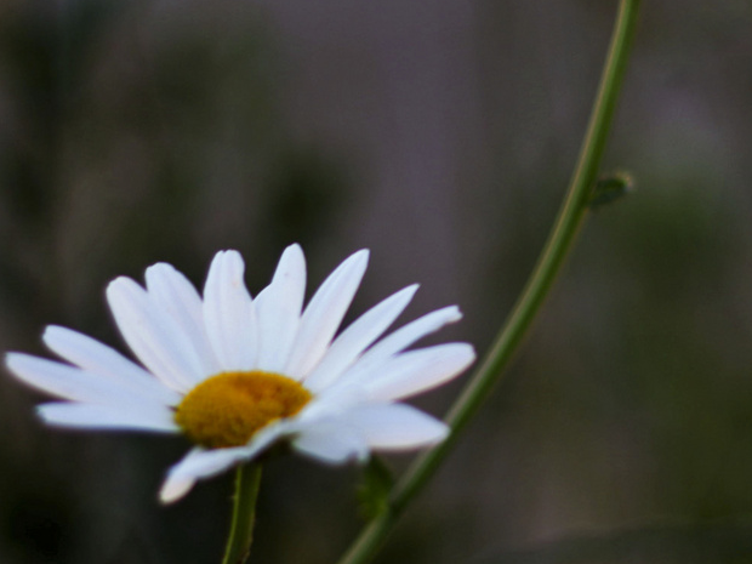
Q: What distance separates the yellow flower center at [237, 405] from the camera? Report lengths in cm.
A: Approximately 18.8 centimeters.
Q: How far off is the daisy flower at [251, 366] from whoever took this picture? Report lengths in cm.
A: About 19.8 centimeters.
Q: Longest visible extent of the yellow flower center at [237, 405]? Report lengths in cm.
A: Probably 1.4 centimeters.
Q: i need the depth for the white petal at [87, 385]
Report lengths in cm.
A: Depth: 18.8 centimeters.
